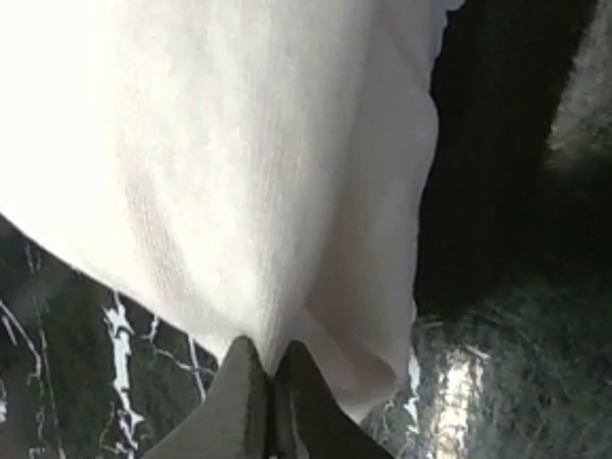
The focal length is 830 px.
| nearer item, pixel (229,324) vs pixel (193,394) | pixel (229,324) |
